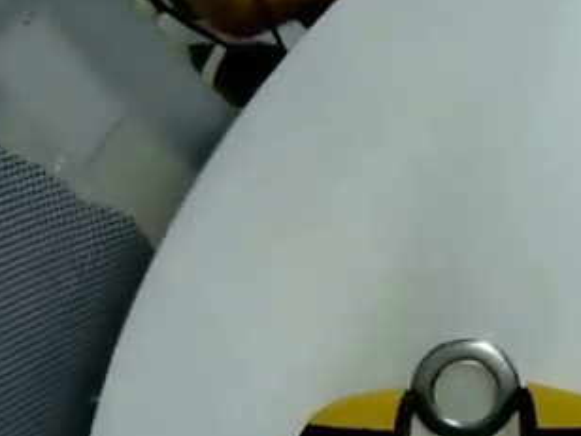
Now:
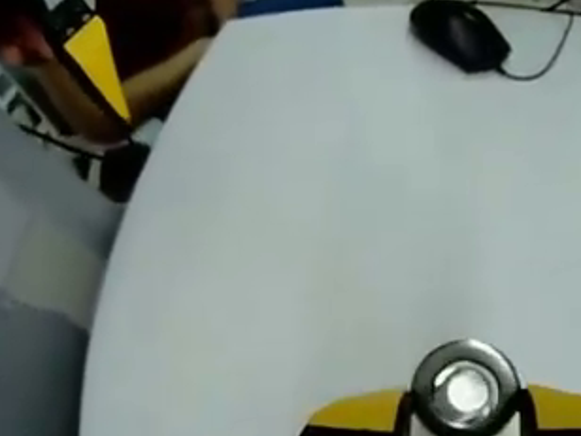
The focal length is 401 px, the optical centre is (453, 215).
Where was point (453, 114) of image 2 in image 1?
out of view
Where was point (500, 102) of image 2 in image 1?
out of view
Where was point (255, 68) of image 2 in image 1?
out of view
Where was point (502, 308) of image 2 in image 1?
out of view
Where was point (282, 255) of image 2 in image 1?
[486, 248]
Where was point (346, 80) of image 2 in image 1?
out of view
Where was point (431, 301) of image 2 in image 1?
out of view
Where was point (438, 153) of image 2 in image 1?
out of view
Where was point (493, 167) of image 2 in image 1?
out of view
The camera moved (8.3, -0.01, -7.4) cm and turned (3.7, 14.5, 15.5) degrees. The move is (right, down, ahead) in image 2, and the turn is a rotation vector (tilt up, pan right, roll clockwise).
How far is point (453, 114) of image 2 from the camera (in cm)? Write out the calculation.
In image 1: out of view, so can't triangulate
Estimated depth ~ 30.1 cm
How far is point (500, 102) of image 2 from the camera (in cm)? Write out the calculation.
In image 1: out of view, so can't triangulate
Estimated depth ~ 31.3 cm
